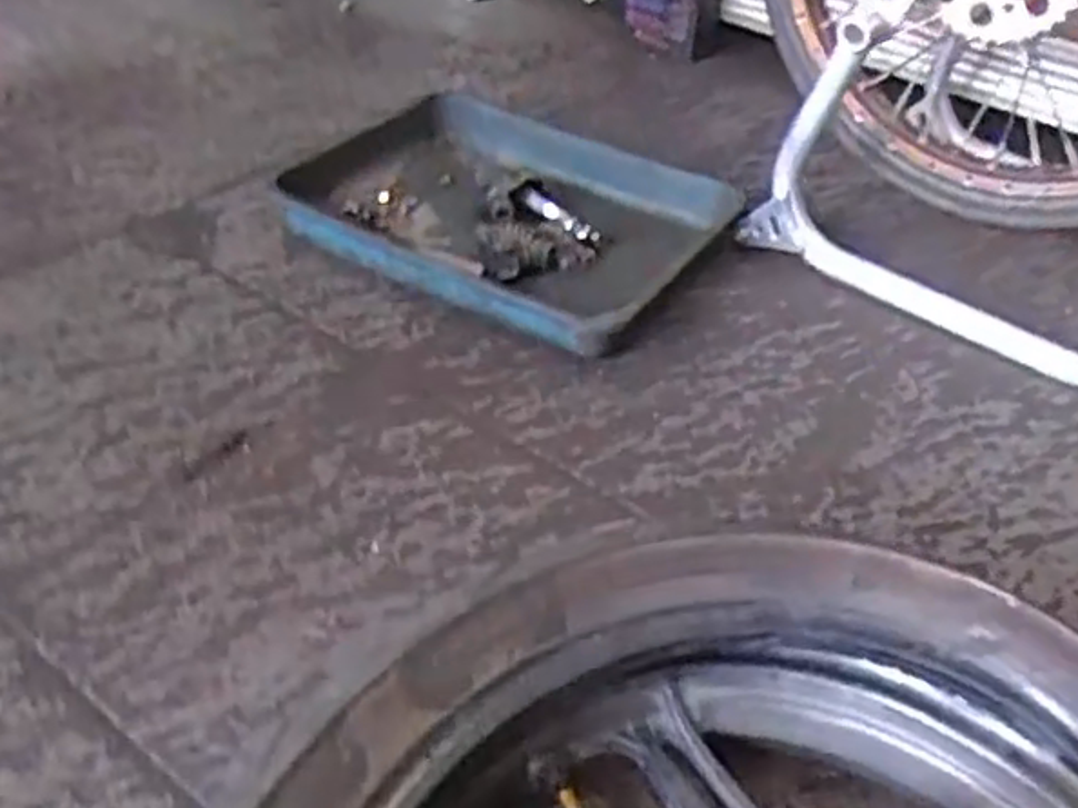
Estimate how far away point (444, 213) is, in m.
0.92
